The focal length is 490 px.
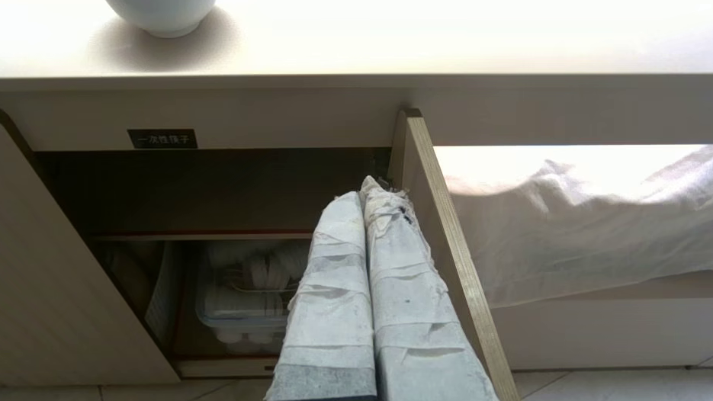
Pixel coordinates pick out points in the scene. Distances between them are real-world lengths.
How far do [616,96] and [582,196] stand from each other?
32.6cm

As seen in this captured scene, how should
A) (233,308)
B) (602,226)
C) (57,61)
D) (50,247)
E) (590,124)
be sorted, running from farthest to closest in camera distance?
(233,308)
(602,226)
(50,247)
(590,124)
(57,61)

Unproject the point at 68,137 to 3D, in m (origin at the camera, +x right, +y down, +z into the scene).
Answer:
(-0.300, -0.066, 0.493)

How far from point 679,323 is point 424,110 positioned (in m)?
0.88

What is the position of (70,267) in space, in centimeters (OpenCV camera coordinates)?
(-40.8, 9.4, 66.5)

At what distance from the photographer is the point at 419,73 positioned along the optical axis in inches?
17.66

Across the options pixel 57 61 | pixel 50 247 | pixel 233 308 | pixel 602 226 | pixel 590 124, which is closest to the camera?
pixel 57 61

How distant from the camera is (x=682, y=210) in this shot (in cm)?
82.3

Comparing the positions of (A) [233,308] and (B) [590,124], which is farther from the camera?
(A) [233,308]

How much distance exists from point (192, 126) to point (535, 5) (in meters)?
0.38

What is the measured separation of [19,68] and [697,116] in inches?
25.54

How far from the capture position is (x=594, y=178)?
2.632 ft

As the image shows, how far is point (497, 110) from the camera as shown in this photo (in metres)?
0.49

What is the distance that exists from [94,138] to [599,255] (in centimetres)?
80.2

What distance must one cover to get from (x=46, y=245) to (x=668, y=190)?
0.93 m

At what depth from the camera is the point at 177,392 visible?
1.14 m

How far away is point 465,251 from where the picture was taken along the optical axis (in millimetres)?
390

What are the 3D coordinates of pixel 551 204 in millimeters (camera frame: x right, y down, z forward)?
(303, 8, 788)

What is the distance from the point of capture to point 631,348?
1.14m

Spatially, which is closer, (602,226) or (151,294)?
(602,226)

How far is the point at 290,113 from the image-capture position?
48.4 centimetres

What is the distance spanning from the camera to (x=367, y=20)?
0.50 metres

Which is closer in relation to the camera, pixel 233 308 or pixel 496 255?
pixel 496 255
